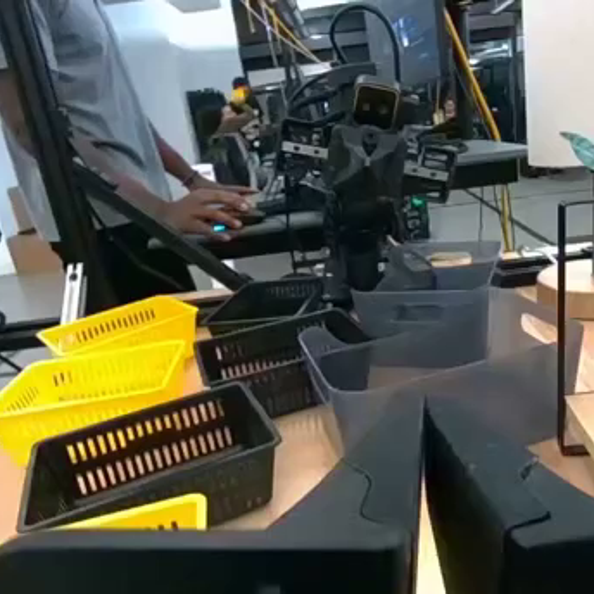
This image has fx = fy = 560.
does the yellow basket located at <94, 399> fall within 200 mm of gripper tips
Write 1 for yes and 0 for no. 0
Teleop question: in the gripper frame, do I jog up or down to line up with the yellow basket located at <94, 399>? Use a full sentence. In the tool frame, the vertical direction toward the yellow basket located at <94, 399> is down.
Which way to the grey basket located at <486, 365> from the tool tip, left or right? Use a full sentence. The side of the gripper that the grey basket located at <486, 365> is on is the right.
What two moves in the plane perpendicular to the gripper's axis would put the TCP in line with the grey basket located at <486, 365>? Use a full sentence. In the gripper's frame, pointing the fingers straight at the grey basket located at <486, 365> calls for a shift of 66 mm right and 110 mm down.
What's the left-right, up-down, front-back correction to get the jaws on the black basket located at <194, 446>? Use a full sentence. Using the gripper's own axes, the move from the fingertips to the black basket located at <194, 446> is 152 mm left, 199 mm down and 283 mm forward.
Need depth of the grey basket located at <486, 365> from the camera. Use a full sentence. Measured from the camera, the grey basket located at <486, 365> is 379 mm away.
